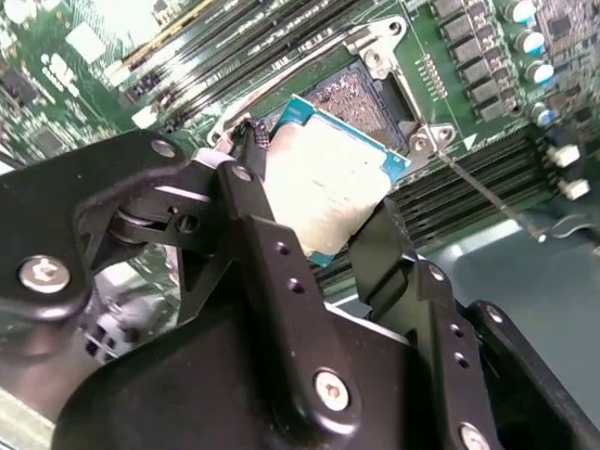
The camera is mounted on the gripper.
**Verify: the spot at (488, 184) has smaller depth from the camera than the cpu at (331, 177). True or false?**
False

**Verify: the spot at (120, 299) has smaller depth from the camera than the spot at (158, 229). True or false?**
False

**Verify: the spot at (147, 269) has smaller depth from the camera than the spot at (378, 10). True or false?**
False

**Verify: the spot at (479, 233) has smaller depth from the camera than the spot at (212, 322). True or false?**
False

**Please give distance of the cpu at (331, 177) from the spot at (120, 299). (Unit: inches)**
Roughly 8.3 inches

